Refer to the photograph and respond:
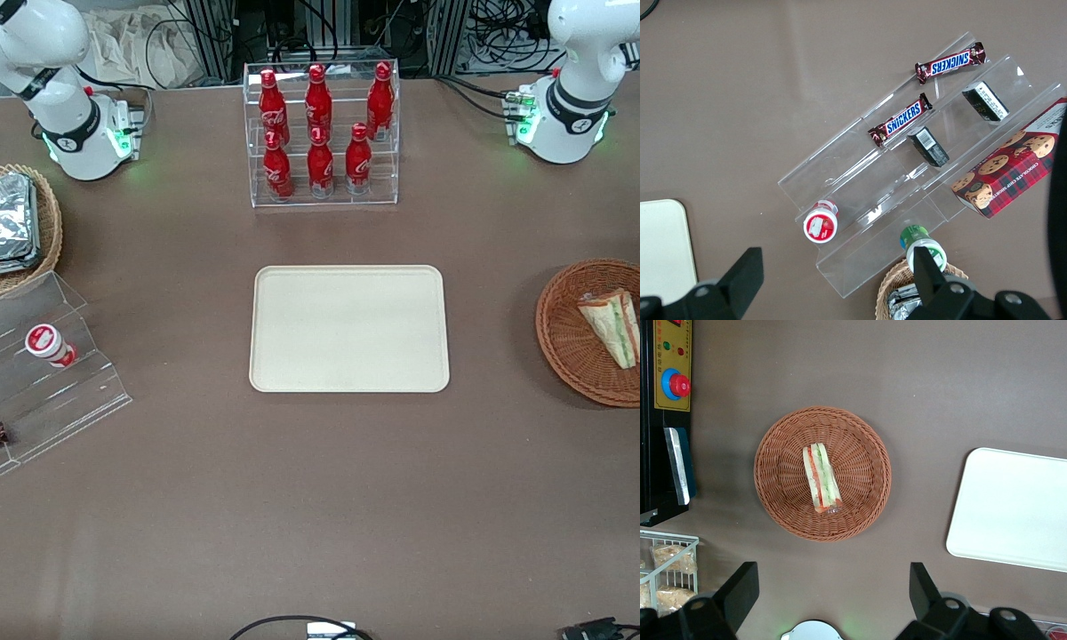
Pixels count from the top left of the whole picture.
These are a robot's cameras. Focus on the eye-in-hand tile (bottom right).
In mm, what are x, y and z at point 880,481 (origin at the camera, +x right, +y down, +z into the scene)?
(54, -4, 558)

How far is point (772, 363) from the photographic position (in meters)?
0.550

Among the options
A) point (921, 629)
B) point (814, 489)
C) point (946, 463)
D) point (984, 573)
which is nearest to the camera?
point (921, 629)

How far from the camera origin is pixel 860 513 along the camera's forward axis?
589mm

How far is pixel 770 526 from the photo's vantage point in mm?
643

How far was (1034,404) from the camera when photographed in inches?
21.30

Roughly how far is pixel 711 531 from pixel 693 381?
360 mm

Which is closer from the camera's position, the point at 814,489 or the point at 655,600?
the point at 814,489

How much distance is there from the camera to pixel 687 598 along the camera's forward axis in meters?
0.669

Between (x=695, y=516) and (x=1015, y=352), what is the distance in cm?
81.6

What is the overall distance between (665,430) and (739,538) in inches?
12.02

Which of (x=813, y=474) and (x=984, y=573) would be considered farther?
(x=984, y=573)

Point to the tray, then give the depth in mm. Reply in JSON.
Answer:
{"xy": [1013, 510], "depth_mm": 595}

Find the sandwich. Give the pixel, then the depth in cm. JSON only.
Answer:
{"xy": [821, 478], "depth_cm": 51.0}

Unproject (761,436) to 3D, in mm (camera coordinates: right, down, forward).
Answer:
(-215, -108, 589)

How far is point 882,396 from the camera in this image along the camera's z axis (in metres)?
0.554

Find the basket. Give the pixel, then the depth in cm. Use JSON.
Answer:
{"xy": [773, 447], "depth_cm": 56.0}

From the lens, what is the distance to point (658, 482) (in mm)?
506

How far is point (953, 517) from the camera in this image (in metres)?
0.607

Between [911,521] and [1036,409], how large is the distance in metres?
0.358
